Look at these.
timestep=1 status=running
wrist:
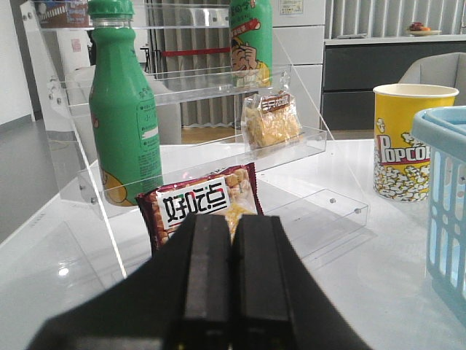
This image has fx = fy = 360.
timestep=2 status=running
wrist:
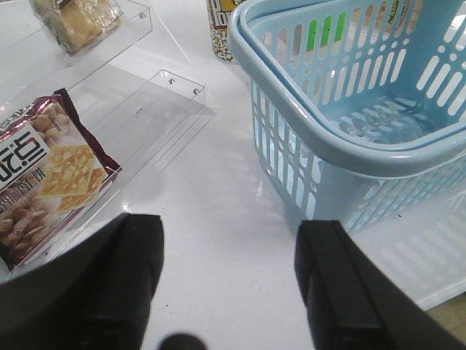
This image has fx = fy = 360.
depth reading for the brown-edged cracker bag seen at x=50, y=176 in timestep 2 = 357 mm
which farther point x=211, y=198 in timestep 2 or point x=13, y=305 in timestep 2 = point x=211, y=198 in timestep 2
